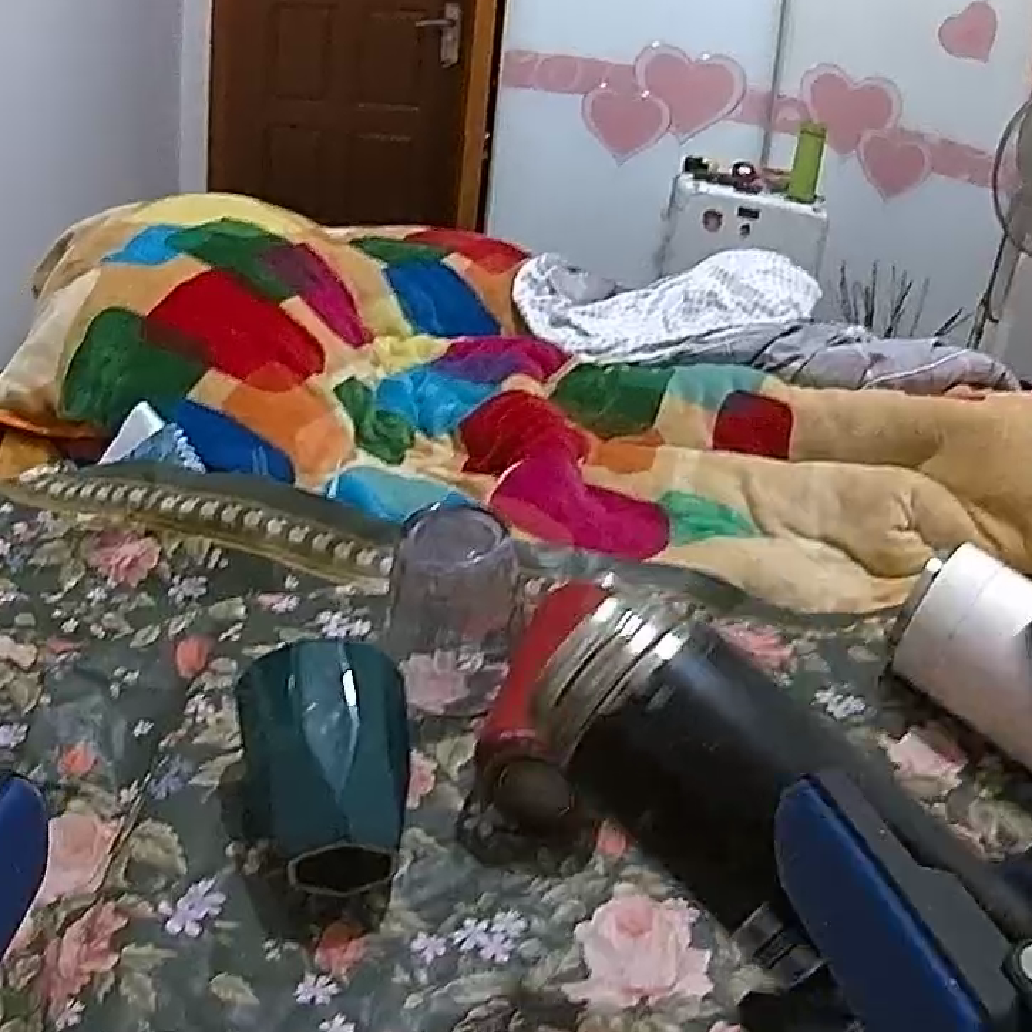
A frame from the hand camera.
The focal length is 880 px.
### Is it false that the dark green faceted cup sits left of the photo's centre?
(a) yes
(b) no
(b)

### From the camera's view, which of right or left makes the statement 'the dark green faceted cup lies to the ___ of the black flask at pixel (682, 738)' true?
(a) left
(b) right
(a)

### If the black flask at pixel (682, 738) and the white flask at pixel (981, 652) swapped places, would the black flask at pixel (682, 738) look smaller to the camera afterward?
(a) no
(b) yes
(b)

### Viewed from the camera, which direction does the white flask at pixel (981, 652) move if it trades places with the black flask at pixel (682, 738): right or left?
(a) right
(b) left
(b)

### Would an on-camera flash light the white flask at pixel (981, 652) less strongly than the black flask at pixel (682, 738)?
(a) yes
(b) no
(a)

